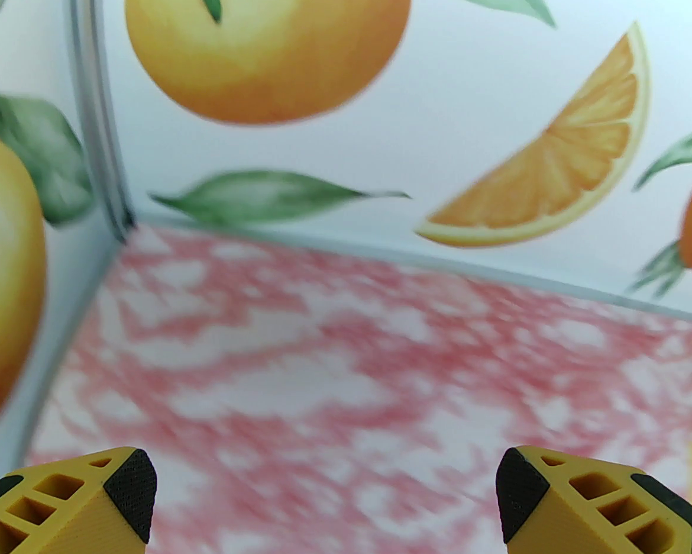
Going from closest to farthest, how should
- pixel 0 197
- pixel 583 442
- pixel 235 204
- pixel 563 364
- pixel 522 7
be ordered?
pixel 0 197 → pixel 522 7 → pixel 583 442 → pixel 563 364 → pixel 235 204

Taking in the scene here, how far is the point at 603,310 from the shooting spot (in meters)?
0.47

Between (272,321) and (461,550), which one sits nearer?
(461,550)

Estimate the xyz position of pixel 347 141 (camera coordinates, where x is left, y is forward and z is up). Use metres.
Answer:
(-0.003, 0.395, 0.139)

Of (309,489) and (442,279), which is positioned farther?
(442,279)

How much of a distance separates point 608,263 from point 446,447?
36.4 centimetres

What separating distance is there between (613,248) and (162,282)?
0.57 metres

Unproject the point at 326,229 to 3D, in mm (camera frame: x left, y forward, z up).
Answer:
(23, 479, 57)

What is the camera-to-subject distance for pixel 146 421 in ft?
0.96

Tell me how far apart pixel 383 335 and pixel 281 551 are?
8.96 inches

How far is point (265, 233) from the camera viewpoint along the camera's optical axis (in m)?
0.46

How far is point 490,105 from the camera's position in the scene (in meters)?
0.35

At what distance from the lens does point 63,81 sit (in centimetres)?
29.4

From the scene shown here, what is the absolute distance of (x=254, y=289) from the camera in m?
0.41

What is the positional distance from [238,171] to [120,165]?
15.5cm

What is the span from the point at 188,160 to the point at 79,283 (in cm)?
19.1

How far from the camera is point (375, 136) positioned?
1.274 ft

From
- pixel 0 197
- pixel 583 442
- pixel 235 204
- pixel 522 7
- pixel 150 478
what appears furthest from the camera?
pixel 235 204

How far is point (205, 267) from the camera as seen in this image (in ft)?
1.36

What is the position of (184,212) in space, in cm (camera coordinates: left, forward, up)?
(20.0, 46.8, 8.1)

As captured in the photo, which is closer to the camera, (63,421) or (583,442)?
(63,421)

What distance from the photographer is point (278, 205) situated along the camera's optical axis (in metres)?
0.46

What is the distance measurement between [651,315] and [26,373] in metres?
0.84
